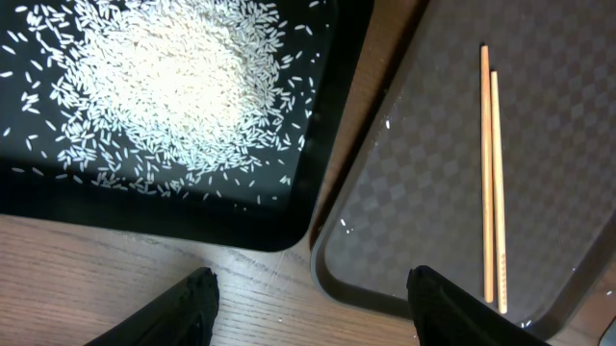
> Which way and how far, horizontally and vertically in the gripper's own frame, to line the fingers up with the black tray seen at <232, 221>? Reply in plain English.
You'd move 57 millimeters to the left and 61 millimeters down.
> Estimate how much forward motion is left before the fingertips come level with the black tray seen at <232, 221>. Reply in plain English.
120 millimeters more.
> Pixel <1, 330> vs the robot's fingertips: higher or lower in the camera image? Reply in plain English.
In the camera image, pixel <1, 330> appears lower than the robot's fingertips.
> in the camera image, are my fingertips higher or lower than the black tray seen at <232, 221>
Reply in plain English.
In the camera image, the fingertips appear lower than the black tray seen at <232, 221>.
